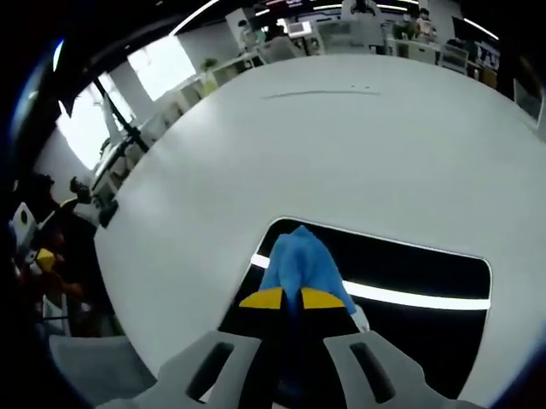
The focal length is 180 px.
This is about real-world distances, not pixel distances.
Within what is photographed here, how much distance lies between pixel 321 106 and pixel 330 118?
5.3 cm

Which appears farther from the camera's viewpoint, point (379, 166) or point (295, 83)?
point (295, 83)

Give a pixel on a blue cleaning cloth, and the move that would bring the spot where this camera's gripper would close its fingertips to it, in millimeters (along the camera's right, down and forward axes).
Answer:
(300,260), offset (1, -21, -11)

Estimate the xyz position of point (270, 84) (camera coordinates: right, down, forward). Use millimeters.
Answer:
(-41, -403, 484)

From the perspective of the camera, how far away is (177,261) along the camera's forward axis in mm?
189

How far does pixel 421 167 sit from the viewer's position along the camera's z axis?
0.16 m

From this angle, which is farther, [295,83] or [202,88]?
[202,88]

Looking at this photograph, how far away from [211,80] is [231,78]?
0.52 m

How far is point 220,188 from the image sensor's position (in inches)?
9.37

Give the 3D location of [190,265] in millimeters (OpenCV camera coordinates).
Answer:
(-106, 65, 180)

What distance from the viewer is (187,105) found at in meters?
3.47

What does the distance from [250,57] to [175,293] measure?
3.88 metres

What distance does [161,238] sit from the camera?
0.728ft

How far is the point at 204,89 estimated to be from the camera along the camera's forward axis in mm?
3346

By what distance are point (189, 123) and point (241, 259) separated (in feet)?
1.79

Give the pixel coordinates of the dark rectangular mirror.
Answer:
[409,290]

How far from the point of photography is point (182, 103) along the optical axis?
347.1 centimetres

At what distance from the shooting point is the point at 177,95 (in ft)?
10.74

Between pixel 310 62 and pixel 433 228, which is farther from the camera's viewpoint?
pixel 310 62
